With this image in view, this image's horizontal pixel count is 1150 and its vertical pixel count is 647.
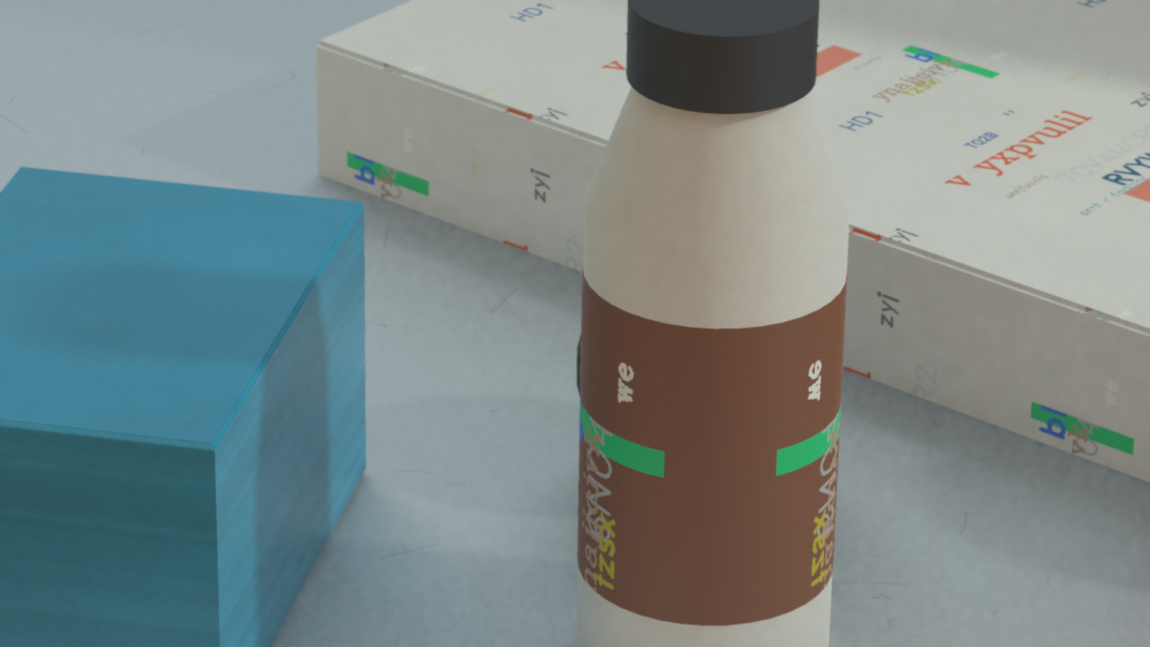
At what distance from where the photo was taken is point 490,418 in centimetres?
79.8

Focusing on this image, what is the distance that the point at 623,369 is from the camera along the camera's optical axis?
2.257 feet

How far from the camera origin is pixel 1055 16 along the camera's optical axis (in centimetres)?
89.8

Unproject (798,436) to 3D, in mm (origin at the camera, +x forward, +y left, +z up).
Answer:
(692, -36, -18)

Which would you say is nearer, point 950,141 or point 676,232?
point 676,232

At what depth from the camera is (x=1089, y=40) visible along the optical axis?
0.89 m

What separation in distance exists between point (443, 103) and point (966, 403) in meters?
0.13

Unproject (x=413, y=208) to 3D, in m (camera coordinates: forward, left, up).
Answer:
(0.878, 0.033, 0.023)

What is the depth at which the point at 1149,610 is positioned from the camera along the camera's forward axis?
0.74 m

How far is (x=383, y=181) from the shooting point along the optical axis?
0.88 m

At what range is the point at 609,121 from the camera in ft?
2.78

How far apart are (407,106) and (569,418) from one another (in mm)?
99

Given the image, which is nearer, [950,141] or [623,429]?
[623,429]

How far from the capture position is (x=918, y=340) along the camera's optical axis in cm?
80.3

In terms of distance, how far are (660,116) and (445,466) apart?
127 millimetres

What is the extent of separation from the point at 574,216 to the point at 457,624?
0.14 metres

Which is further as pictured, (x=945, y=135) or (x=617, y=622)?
(x=945, y=135)

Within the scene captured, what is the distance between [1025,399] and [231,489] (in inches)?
6.84

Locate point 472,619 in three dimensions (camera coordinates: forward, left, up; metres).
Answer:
(0.732, 0.017, -0.050)

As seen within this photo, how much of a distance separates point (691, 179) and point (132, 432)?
96mm

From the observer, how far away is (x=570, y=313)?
837mm
